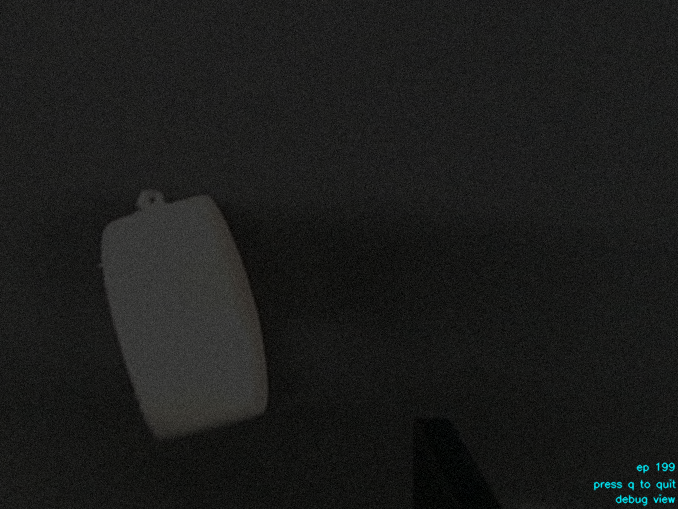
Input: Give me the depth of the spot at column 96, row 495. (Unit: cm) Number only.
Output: 23.8
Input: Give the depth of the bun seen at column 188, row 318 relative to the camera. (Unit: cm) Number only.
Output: 18.4
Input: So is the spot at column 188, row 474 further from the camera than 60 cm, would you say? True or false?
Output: False
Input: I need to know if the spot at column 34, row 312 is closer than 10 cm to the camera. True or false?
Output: False
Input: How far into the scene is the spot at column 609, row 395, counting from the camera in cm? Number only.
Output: 25.1
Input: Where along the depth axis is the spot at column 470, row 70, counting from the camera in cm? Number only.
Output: 21.9
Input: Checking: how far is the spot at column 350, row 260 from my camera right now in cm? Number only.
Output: 22.9
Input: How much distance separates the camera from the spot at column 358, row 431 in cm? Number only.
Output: 24.4
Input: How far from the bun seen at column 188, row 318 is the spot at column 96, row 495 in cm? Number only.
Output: 9.2
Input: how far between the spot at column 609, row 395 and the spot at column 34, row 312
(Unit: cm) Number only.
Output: 18.6
